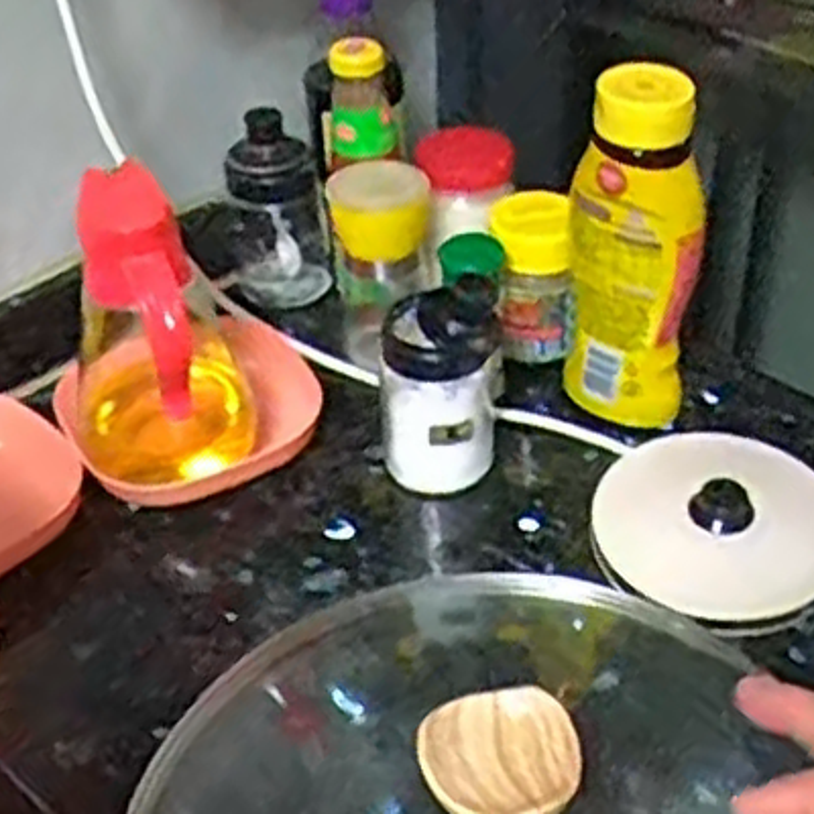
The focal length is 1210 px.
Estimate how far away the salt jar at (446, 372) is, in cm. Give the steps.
Edges: (436, 287), (436, 497)
Physical size ≈ 11.8 cm
Size in pixels = 497 - 287 = 210 px
Depth = focal length · physical size / size in pixels = 1210 · 11.8 / 210 = 68.0 cm
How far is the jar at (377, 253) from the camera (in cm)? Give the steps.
Edges: (349, 164), (374, 372)
Physical size ≈ 13.3 cm
Size in pixels = √((374 - 349)² + (372 - 164)²) = 209 px
Depth = focal length · physical size / size in pixels = 1210 · 13.3 / 209 = 77.0 cm
